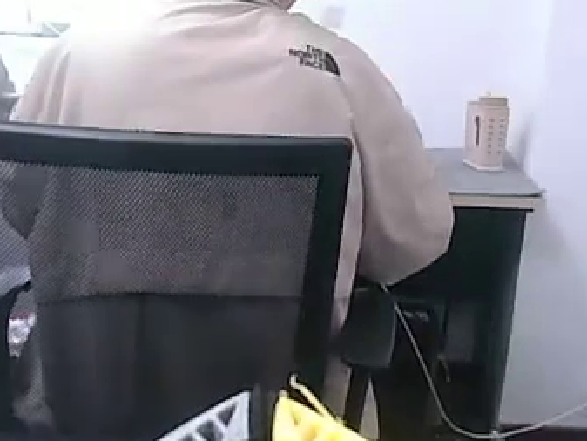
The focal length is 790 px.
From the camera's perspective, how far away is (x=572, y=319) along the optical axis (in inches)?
70.16

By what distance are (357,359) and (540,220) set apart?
3.574ft

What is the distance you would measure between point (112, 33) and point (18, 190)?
0.190m

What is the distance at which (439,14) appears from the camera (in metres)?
1.872

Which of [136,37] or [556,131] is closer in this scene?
[136,37]

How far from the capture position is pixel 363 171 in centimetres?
88.1

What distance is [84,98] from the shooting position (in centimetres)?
83.9

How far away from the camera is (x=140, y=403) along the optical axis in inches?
33.54

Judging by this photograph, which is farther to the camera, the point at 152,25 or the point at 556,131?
the point at 556,131

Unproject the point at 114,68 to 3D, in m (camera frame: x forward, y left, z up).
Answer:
(0.831, 0.185, 0.155)

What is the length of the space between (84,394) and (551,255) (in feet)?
4.131

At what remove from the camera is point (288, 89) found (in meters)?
0.833

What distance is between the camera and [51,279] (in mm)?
823

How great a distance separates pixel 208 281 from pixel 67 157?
7.10 inches

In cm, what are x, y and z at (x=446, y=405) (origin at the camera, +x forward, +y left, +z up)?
(191.9, -37.7, -45.3)

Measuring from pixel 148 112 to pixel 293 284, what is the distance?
0.763ft

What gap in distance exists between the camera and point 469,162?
6.183ft

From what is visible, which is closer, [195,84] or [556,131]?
[195,84]

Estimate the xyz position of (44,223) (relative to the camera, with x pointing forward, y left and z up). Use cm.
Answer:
(80.8, 25.2, -0.4)

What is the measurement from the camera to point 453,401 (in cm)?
192.2

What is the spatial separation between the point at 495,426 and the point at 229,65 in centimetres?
137.4
